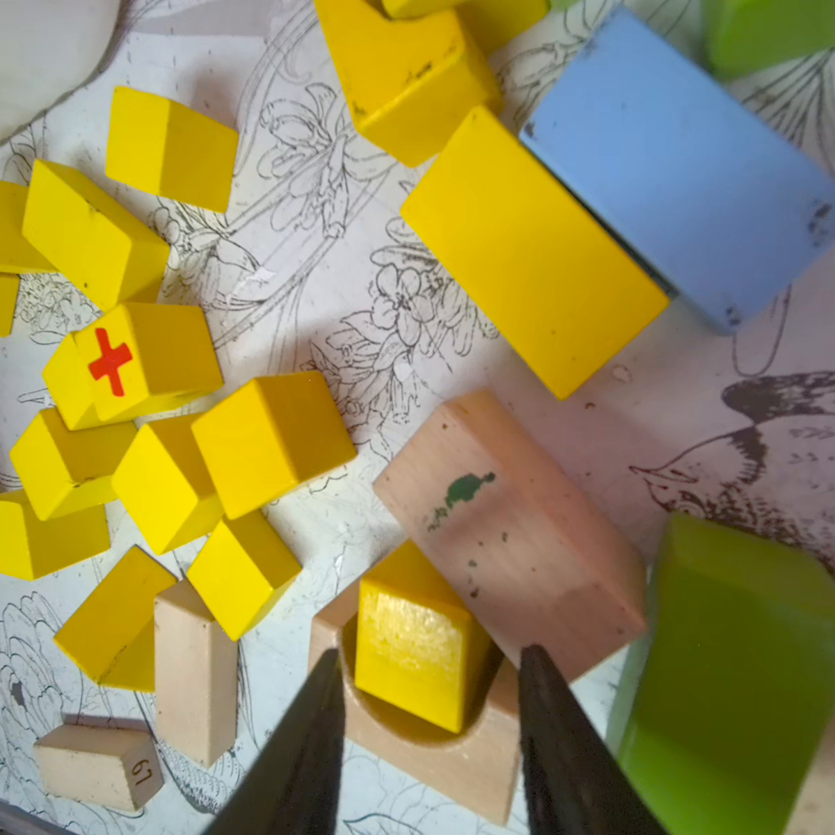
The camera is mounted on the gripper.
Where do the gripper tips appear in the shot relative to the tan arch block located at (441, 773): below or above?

above

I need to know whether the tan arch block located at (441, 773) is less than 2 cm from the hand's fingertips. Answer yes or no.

no

